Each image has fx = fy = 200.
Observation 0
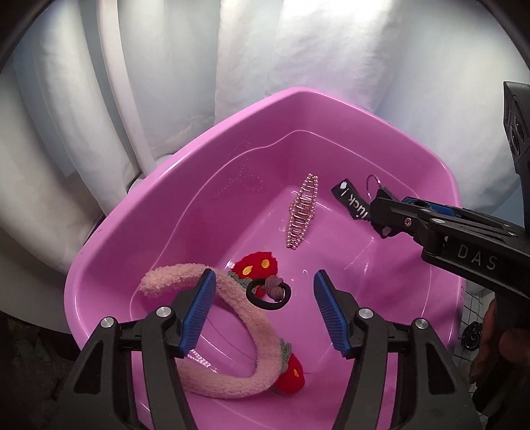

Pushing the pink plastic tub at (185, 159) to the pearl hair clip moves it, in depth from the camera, farther
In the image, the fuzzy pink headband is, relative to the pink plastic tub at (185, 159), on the right.
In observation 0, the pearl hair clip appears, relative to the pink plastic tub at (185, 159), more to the right.
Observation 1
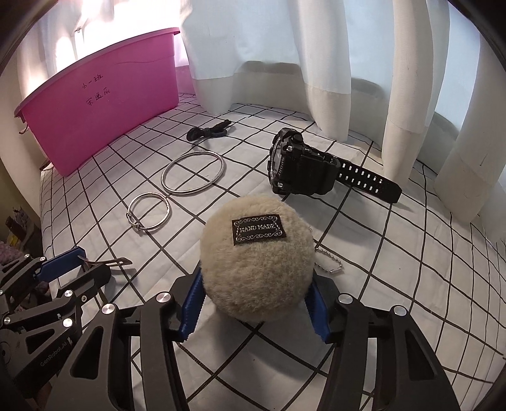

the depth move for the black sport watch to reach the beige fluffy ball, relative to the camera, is closer
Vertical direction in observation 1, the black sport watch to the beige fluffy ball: down.
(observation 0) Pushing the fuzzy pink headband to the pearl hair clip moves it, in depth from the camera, farther
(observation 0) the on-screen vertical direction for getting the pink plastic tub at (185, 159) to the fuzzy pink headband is down
